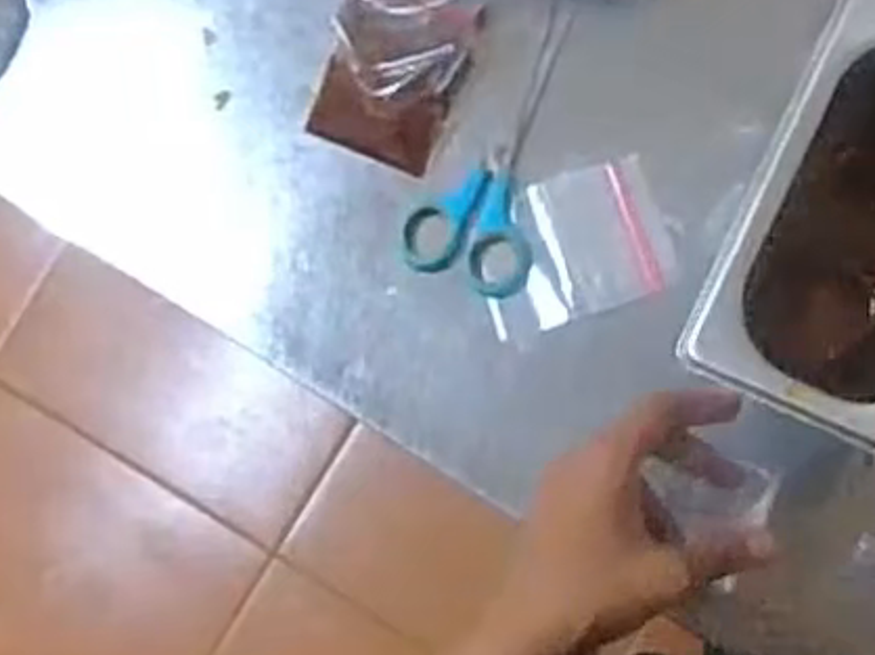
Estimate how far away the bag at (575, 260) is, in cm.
67.2
